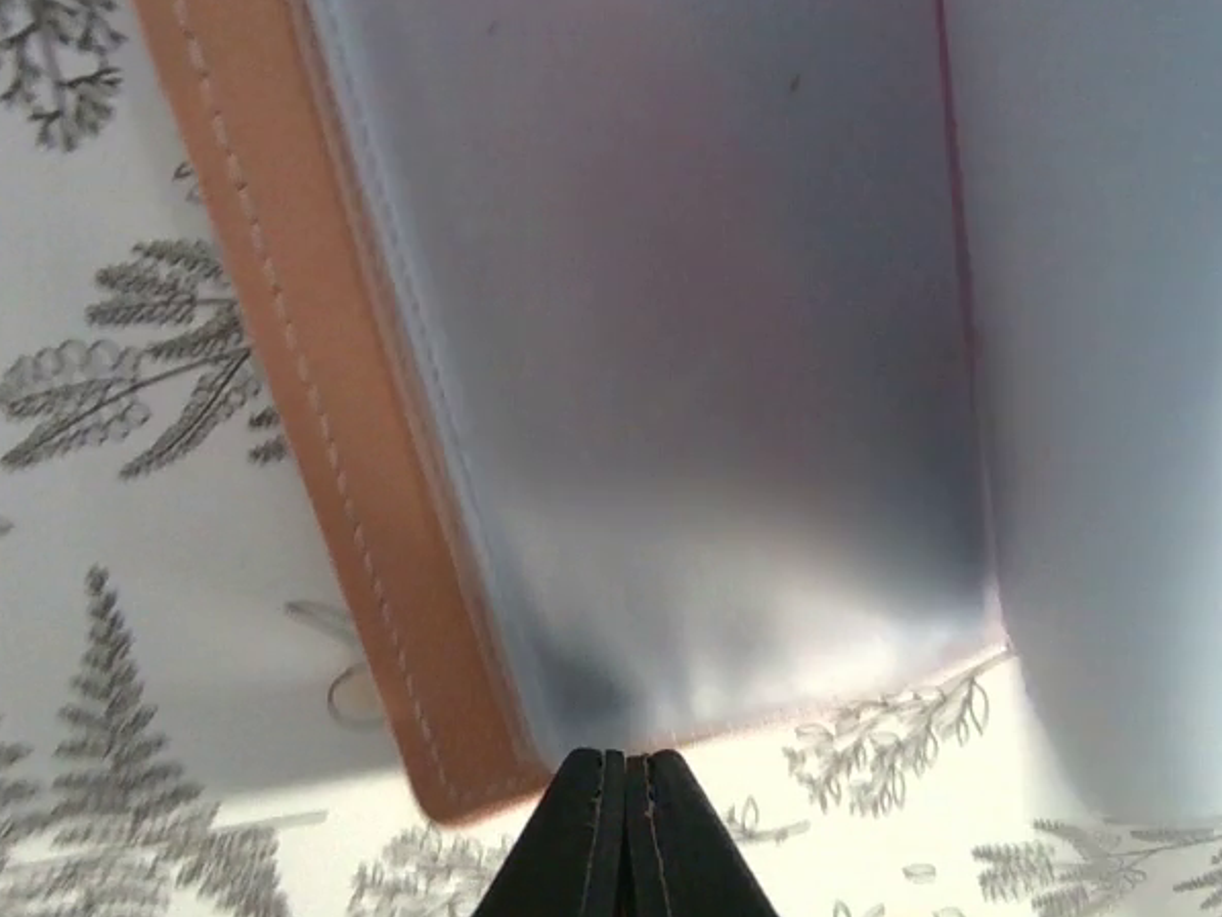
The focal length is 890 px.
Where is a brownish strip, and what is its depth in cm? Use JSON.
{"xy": [226, 33], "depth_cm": 7.4}
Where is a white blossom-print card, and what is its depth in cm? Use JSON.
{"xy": [68, 760], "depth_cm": 9.3}
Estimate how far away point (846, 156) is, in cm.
8.1
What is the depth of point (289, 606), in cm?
9.4
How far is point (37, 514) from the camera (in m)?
0.085
